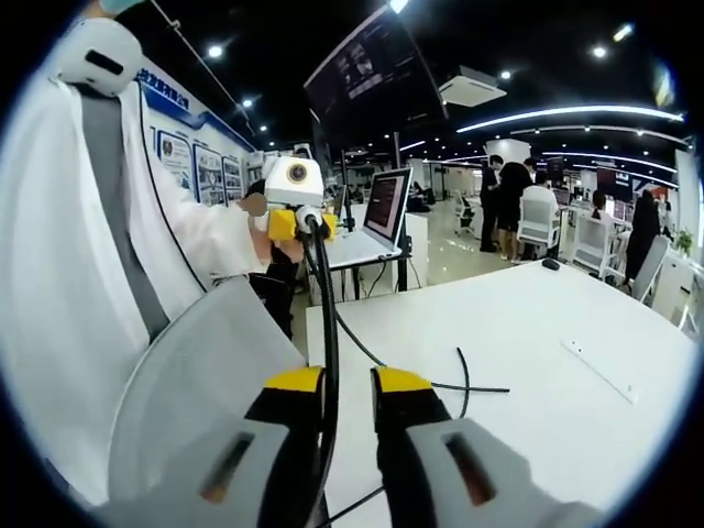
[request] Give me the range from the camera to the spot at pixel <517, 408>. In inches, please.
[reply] approx. 10.2 inches
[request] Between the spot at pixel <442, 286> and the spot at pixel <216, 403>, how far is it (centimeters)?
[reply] approx. 72.0 centimeters
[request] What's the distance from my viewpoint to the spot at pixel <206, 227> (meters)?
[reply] approx. 0.311 meters
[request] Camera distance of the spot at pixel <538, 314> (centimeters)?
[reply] approx. 49.3 centimeters
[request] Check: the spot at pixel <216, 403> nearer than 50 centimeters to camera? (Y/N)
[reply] Y
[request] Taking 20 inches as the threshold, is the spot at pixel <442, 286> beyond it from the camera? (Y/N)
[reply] Y
